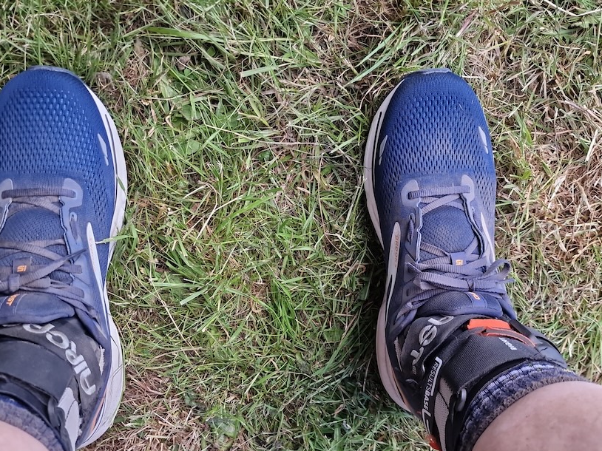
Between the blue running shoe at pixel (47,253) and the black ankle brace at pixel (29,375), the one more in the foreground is the black ankle brace.
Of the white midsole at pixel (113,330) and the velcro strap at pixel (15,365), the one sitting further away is the white midsole.
